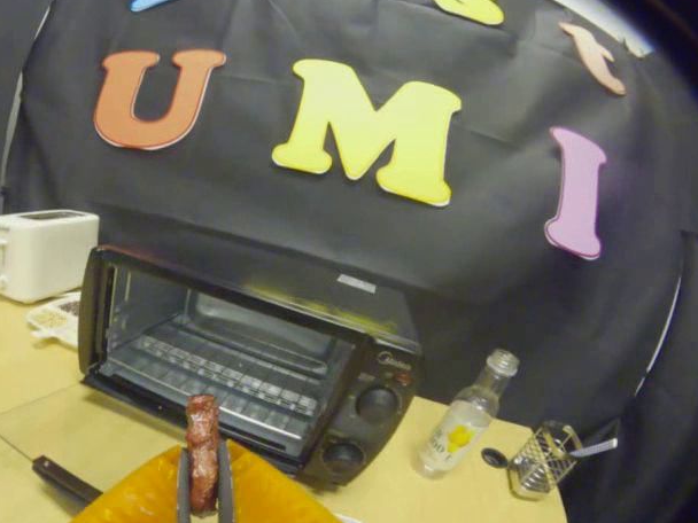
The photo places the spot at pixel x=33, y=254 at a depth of 44 centimetres.
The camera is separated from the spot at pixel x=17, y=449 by 20 centimetres.
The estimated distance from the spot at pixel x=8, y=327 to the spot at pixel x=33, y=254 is 15 centimetres.
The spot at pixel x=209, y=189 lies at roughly 70 centimetres from the camera.
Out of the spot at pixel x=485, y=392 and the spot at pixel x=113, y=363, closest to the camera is the spot at pixel x=113, y=363.
